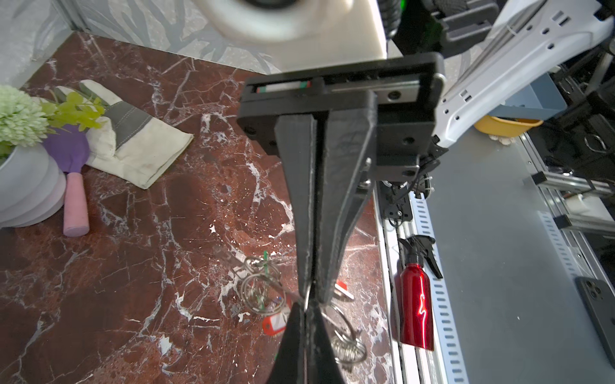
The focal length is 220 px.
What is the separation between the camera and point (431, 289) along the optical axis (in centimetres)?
40.5

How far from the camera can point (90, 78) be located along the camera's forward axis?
1.470 ft

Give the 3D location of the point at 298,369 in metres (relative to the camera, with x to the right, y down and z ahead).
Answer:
(-0.002, 0.047, 0.060)

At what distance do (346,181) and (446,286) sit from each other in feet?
1.46

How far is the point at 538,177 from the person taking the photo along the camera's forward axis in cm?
60.6

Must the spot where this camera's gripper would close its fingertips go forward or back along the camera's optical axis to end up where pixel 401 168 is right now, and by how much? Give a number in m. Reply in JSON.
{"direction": "forward", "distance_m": 0.035}

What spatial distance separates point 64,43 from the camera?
47.4 centimetres

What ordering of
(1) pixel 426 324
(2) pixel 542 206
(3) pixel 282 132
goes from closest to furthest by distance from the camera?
1. (3) pixel 282 132
2. (1) pixel 426 324
3. (2) pixel 542 206

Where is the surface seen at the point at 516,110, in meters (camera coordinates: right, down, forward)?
(0.549, -0.198, 0.564)

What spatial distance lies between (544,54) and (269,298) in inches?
18.45

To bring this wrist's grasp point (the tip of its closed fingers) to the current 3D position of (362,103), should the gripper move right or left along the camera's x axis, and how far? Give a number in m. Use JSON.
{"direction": "right", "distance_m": 0.025}

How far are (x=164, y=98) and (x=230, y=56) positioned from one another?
229 millimetres

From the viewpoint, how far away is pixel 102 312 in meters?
0.29

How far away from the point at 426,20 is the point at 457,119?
0.24 m

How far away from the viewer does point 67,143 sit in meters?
0.34

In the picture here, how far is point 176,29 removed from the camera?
546 millimetres

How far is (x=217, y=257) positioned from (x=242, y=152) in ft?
0.66

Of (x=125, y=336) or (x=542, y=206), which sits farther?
(x=542, y=206)

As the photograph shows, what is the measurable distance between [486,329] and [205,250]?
520 mm

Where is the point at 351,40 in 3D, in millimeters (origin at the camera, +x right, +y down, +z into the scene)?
(18, -56, 86)

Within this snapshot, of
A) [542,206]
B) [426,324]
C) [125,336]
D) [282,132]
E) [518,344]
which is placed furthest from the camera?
[542,206]

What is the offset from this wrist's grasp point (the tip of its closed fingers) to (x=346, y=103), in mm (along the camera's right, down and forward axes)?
(18, -87, 1)

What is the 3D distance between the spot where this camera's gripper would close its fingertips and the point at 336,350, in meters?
0.30

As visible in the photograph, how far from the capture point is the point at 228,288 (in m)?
0.34

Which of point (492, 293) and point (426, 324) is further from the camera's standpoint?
point (492, 293)

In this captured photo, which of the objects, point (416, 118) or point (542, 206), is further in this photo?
point (542, 206)

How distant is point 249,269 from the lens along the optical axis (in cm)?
35.5
